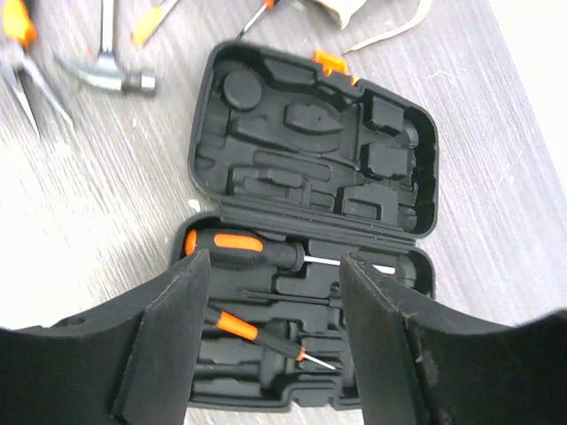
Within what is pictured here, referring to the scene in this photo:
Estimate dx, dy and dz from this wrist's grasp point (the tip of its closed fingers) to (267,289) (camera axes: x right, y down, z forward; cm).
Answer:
(-0.7, 4.3, 14.2)

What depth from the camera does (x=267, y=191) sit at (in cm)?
30.1

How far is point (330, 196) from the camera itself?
0.341 metres

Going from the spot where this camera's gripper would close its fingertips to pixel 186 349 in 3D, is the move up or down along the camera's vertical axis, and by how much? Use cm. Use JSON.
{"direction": "down", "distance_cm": 2.7}

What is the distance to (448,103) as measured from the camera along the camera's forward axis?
43.4 centimetres

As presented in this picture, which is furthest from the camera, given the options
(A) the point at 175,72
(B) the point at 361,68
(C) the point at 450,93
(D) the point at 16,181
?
(C) the point at 450,93

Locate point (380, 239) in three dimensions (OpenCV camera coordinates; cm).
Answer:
(9.5, 2.1, 32.4)

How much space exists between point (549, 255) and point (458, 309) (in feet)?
0.625

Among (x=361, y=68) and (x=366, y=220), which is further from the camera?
(x=361, y=68)

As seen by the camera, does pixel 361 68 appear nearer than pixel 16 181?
No

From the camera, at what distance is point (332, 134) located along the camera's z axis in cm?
34.3

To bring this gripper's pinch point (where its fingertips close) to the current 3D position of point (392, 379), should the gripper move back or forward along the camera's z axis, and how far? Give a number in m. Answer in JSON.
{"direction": "back", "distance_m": 0.065}

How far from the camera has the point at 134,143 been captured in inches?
11.13

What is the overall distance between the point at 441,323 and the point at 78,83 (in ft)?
1.001

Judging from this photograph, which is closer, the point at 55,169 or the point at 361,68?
the point at 55,169

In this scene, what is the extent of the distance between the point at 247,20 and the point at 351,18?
0.128 meters

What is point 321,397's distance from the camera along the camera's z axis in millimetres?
280

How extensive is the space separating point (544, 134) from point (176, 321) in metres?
0.601

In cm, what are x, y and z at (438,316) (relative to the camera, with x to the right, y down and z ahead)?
(3.6, 2.2, 7.8)

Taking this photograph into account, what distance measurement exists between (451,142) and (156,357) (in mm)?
437

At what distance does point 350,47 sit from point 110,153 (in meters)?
0.276

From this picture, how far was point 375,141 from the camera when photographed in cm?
36.1

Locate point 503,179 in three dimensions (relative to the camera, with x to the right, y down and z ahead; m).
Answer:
(0.298, -0.049, 0.456)

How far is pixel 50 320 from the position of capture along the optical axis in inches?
9.63

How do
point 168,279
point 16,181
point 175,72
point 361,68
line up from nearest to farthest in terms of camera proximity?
point 168,279, point 16,181, point 175,72, point 361,68

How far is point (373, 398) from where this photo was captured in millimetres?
102

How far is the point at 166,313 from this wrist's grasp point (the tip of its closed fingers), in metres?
0.061
